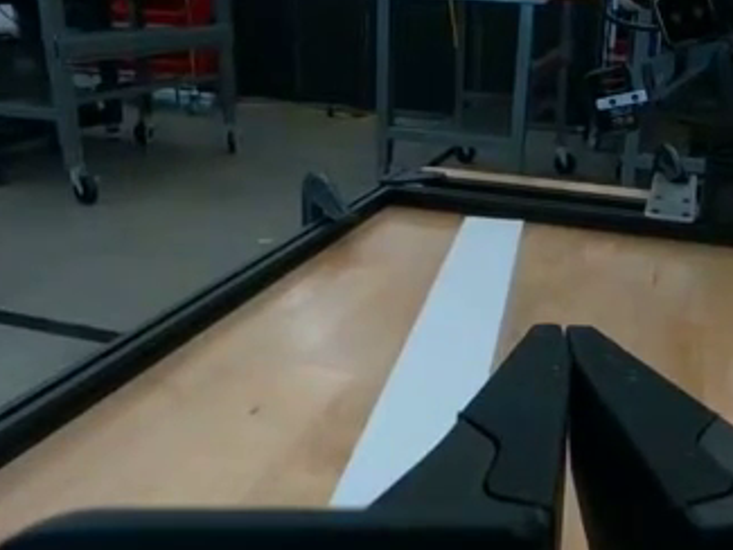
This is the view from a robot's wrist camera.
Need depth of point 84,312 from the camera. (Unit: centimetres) 226.2 centimetres
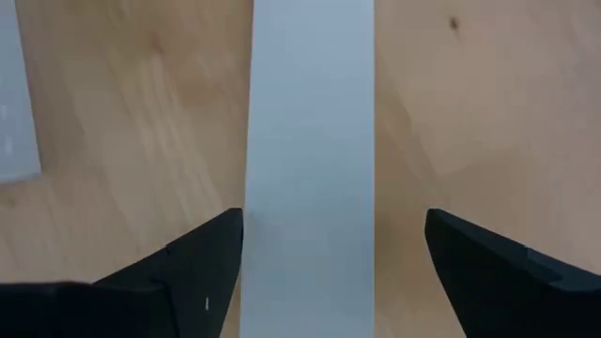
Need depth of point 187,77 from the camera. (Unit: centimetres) 14.3 centimetres
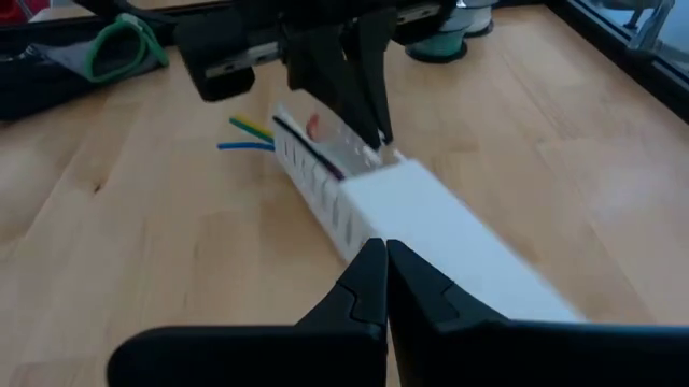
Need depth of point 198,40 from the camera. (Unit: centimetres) 19.2 centimetres
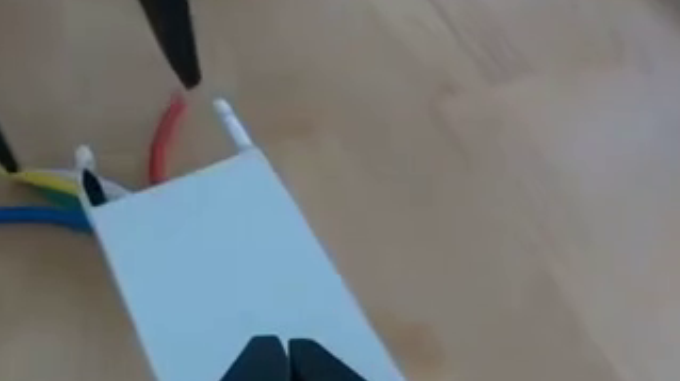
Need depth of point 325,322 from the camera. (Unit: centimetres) 16.0 centimetres
